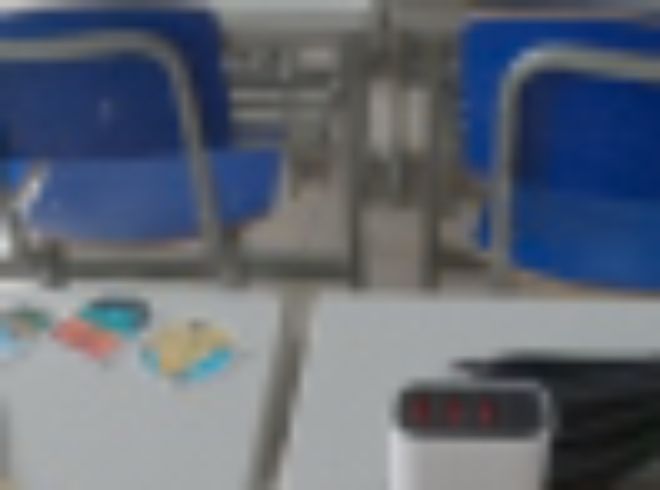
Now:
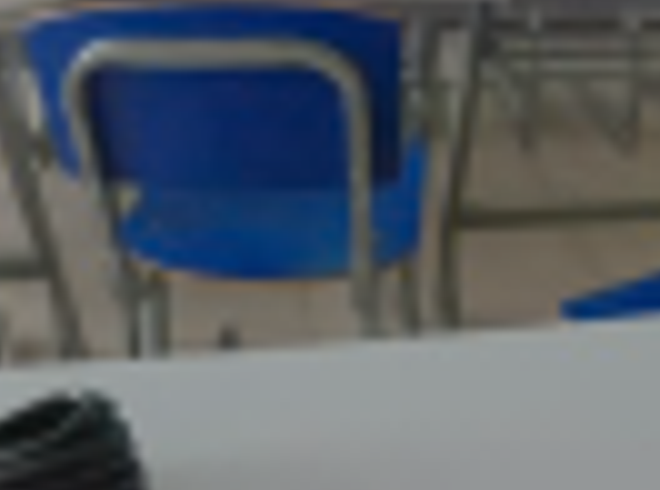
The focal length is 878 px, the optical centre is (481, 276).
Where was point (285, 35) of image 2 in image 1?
out of view
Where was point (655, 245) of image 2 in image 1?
out of view
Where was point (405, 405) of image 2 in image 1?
out of view
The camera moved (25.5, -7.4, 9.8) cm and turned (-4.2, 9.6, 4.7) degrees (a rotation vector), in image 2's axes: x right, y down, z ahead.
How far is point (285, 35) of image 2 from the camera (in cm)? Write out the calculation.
In image 1: out of view, so can't triangulate
Depth by eye ≈ 73.7 cm
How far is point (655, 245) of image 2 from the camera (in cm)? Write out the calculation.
In image 1: out of view, so can't triangulate
Depth by eye ≈ 193.9 cm
